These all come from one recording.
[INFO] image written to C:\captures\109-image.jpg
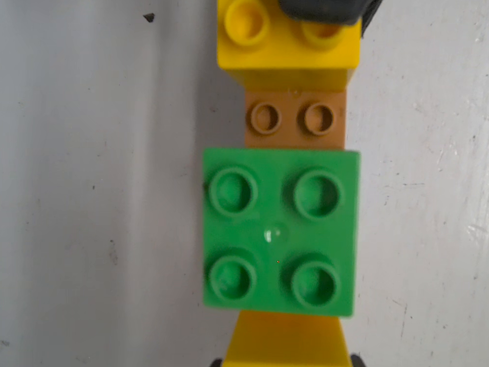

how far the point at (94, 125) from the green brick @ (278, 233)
Approximately 14.0 cm.
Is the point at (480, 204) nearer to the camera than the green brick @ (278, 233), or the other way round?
The green brick @ (278, 233).
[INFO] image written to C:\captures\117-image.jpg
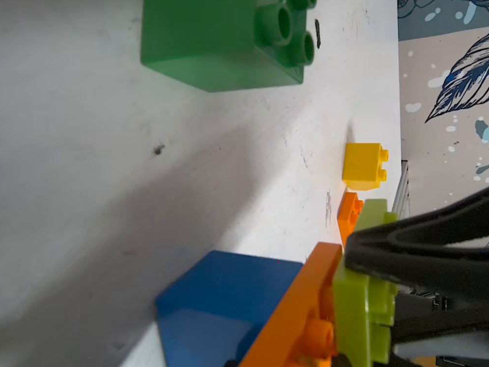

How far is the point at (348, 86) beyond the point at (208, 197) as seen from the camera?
Approximately 15.0 cm.
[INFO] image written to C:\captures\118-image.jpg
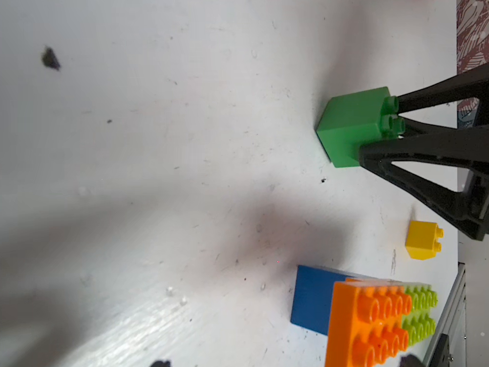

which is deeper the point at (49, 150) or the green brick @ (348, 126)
The green brick @ (348, 126).
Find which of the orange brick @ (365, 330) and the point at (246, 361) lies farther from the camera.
The point at (246, 361).
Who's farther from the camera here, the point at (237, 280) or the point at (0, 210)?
The point at (237, 280).
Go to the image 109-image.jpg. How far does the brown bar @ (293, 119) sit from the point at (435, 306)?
Approximately 12.3 cm.
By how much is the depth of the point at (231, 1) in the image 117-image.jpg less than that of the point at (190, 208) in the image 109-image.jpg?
9.2 cm.
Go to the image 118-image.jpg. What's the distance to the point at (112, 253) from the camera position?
Approximately 11.4 cm.
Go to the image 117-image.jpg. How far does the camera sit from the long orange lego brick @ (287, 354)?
Approximately 7.5 cm.
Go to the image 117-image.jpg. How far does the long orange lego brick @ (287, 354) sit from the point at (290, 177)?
Approximately 11.9 cm.
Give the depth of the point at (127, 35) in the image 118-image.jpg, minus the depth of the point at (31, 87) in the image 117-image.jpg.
3.9 cm.
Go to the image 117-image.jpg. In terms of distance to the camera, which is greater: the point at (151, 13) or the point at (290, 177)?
The point at (290, 177).
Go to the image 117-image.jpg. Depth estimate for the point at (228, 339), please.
Approximately 9.7 cm.
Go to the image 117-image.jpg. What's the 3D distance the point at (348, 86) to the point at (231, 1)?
Approximately 21.9 cm.
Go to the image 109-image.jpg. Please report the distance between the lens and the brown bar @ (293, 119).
Approximately 8.7 cm.
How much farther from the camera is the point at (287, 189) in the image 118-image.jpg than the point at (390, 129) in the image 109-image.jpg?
3.5 cm.
